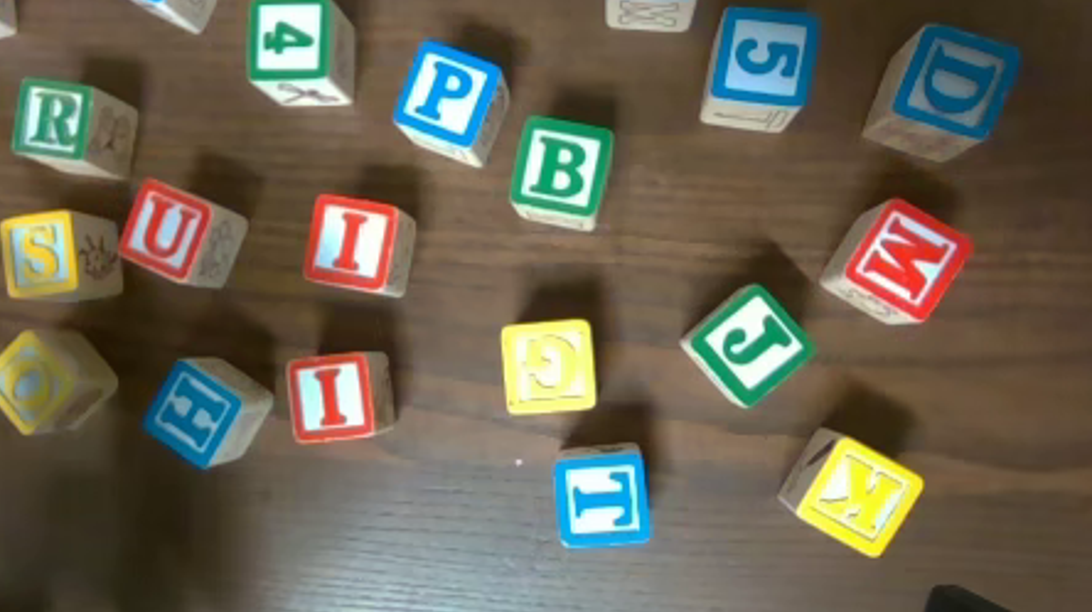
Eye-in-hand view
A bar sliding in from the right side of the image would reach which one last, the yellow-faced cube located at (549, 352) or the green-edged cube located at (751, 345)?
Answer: The yellow-faced cube.
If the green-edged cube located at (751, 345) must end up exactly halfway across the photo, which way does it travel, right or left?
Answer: Left.
